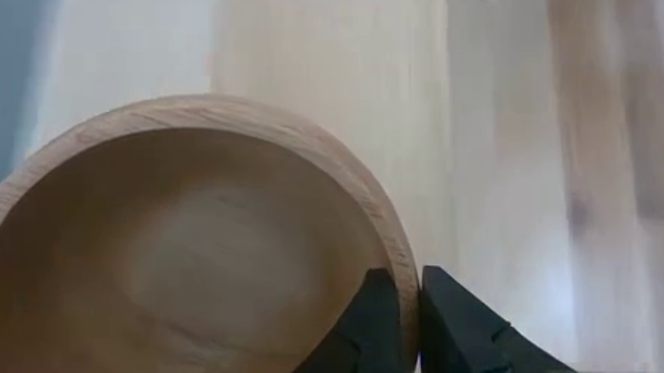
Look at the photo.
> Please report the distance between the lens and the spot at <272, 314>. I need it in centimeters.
~14.0 centimeters
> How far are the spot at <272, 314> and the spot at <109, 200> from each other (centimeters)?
~5.4 centimeters
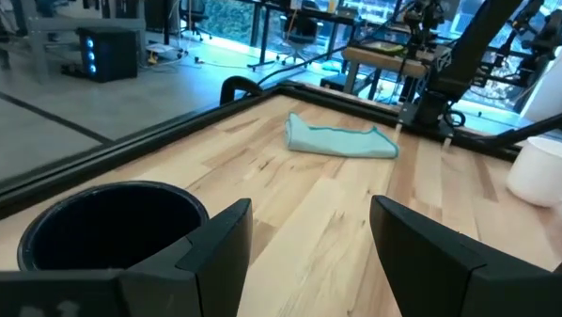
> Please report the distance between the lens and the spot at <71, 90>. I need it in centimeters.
~261.7 centimeters
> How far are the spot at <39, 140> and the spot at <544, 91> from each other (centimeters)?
~503.2 centimeters
